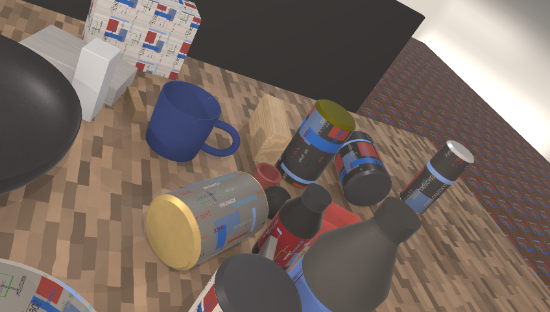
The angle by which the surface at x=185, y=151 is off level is 86 degrees.
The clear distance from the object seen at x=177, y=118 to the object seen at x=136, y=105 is 0.5 inches.
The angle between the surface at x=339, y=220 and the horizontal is 90 degrees.
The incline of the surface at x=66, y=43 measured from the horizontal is 0 degrees.
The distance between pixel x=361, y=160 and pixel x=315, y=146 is 4.0 inches.
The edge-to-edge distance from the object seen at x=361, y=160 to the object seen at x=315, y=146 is 1.4 inches.
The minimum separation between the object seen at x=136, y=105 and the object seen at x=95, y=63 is 1.3 inches.
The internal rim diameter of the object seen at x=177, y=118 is 2.9 inches.
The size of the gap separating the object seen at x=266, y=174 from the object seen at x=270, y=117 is 0.8 inches.
